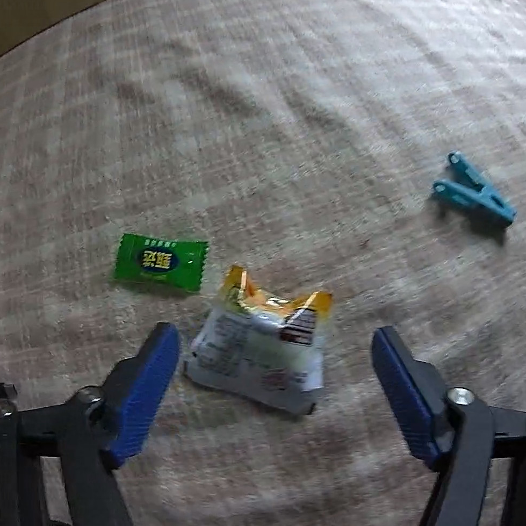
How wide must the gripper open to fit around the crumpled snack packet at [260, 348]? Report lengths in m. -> Looks like 0.053 meters.
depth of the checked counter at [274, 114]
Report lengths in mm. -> The depth is 190 millimeters.
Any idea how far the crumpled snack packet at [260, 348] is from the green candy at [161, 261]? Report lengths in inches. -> roughly 2.6 inches
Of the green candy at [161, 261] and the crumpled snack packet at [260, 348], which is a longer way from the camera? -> The green candy sits farther back.
